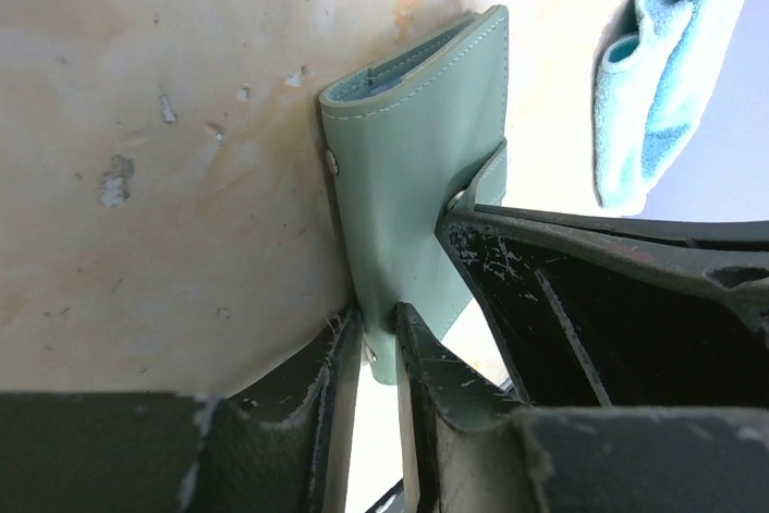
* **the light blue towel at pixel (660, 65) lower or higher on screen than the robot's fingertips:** higher
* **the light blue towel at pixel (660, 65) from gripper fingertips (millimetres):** 289
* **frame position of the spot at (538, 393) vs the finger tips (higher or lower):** lower
